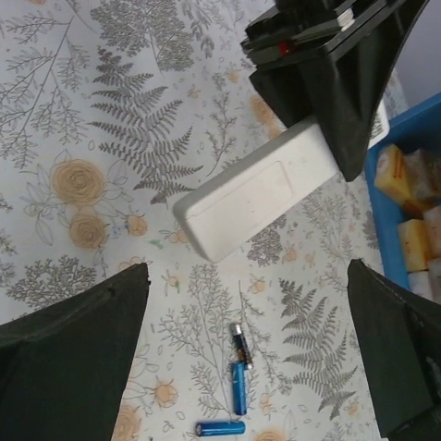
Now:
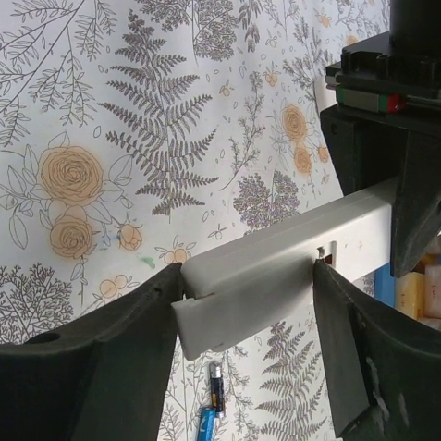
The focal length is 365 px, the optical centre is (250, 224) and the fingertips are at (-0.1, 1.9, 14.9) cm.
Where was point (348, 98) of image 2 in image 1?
[259, 58]
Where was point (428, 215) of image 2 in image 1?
[340, 120]
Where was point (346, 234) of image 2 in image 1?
[287, 153]
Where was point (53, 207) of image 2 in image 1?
[68, 209]
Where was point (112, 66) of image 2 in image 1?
[92, 92]
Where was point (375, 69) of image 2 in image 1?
[267, 30]
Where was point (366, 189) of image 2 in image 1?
[300, 121]
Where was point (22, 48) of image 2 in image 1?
[20, 92]
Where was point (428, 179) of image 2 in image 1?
[326, 91]
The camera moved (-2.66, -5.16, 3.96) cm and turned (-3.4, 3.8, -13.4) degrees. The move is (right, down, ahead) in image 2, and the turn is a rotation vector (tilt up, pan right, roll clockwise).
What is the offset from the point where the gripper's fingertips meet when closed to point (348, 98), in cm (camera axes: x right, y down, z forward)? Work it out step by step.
Same point in image 1: (259, 58)
Lens distortion: small
Corrected for the turn = (259, 58) rotated by (3.4, -3.8, 13.4) degrees = (277, 36)
Disparity in x = 277 - 348 = -71 px
Pixels from centre = 277 - 250 = 27 px
Depth = (focal length * move right - pixels from centre * move ahead) / disparity = (365 * (-2.66) - 27 * 3.96) / (-71) = (-970.9 - 106.92) / (-71) = -1077.82 / (-71) = 15.2 cm
Right of the camera = (x - centre x) * depth / focal length = (348 - 250) * 15.2 / 365 = 4.1 cm
Down from the camera = (y - centre y) * depth / focal length = (98 - 224) * 15.2 / 365 = -5.2 cm
From the fingertips = (right, down, depth) - fingertips = (4.1, -5.2, 15.2) - (-0.1, 1.9, 14.9) = (4.2, -7.1, 0.3) cm
Between the fingers? no
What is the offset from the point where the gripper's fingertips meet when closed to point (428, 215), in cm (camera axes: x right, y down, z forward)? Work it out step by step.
Same point in image 1: (340, 120)
Lens distortion: small
Corrected for the turn = (340, 120) rotated by (3.4, -3.8, 13.4) degrees = (340, 119)
Disparity in y = 119 - 215 = -96 px
Pixels from centre = 119 - 224 = -105 px
Depth = (focal length * move down - pixels from centre * move ahead) / disparity = (365 * (-5.16) - (-105) * 3.96) / (-96) = (-1883.4 - (-415.8)) / (-96) = -1467.6 / (-96) = 15.3 cm
Right of the camera = (x - centre x) * depth / focal length = (428 - 250) * 15.3 / 365 = 7.5 cm
Down from the camera = (y - centre y) * depth / focal length = (215 - 224) * 15.3 / 365 = -0.4 cm
From the fingertips = (right, down, depth) - fingertips = (7.5, -0.4, 15.3) - (-0.1, 1.9, 14.9) = (7.6, -2.3, 0.4) cm
Between the fingers? no
